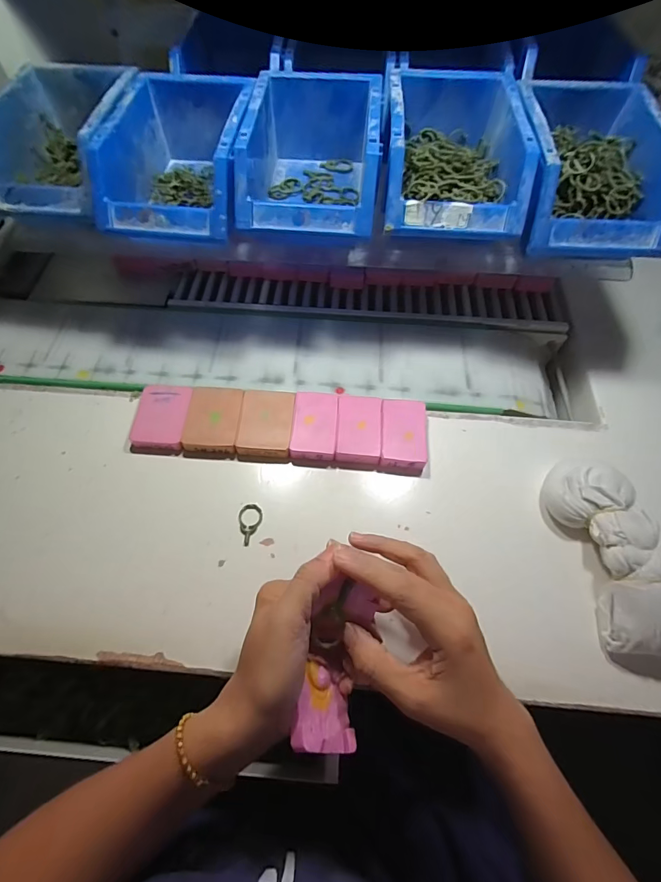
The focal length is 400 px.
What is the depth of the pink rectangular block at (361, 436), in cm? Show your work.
Edge pixels: (361, 396), (357, 467)
Actual size ≈ 7.2 cm
Apparent size = √((361 − 357)² + (467 − 396)²) = 71 px
Distance = focal length × actual size / apparent size = 400 × 7.2 / 71 = 40.6 cm
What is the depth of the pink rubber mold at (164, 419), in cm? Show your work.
Edge pixels: (161, 385), (161, 454)
Actual size ≈ 7.2 cm
Apparent size = 454 − 385 = 69 px
Distance = focal length × actual size / apparent size = 400 × 7.2 / 69 = 41.7 cm
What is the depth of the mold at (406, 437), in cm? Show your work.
Edge pixels: (405, 400), (403, 475)
Actual size ≈ 7.6 cm
Apparent size = √((405 − 403)² + (475 − 400)²) = 75 px
Distance = focal length × actual size / apparent size = 400 × 7.6 / 75 = 40.5 cm
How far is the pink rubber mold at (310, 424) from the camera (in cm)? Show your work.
Edge pixels: (316, 392), (311, 464)
Actual size ≈ 7.4 cm
Apparent size = √((316 − 311)² + (464 − 392)²) = 72 px
Distance = focal length × actual size / apparent size = 400 × 7.4 / 72 = 41.1 cm
